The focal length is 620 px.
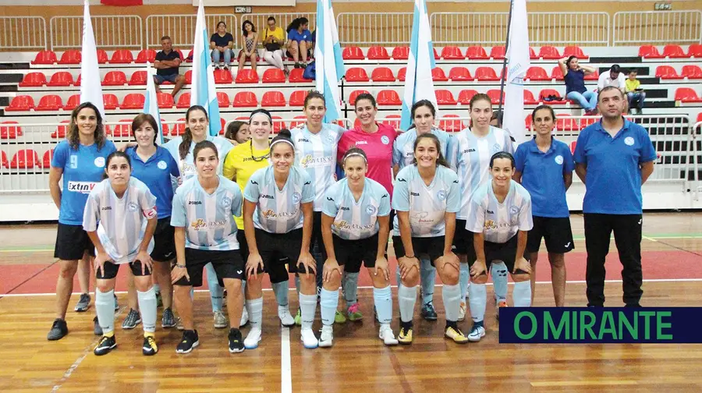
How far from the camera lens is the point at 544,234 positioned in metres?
4.95

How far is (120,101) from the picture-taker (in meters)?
14.5

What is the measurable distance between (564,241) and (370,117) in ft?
6.00

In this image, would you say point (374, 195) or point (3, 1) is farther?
point (3, 1)

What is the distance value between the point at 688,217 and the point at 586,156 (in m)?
7.08

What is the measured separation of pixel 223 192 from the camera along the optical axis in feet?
14.7

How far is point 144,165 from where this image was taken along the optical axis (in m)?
4.86

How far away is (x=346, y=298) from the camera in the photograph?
17.2 ft

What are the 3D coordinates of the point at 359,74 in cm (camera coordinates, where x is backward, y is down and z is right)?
(-1470, -291, 20)

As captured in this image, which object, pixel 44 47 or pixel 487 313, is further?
pixel 44 47

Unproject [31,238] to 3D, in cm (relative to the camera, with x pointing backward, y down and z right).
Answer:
(-955, 65, -495)

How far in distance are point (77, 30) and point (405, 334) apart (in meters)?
15.4

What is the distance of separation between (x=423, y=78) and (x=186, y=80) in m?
9.37

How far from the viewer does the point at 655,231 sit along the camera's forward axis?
9344 millimetres

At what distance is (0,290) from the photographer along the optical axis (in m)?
6.32

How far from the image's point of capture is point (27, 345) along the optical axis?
464cm

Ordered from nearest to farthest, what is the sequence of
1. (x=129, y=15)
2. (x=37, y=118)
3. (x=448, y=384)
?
(x=448, y=384)
(x=37, y=118)
(x=129, y=15)

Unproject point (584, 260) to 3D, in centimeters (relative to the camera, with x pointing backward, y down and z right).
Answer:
(-743, 77, 282)

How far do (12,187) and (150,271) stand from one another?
26.5 ft

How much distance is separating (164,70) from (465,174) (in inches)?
443

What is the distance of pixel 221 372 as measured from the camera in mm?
4051

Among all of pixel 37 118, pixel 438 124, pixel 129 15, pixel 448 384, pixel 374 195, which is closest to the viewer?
pixel 448 384
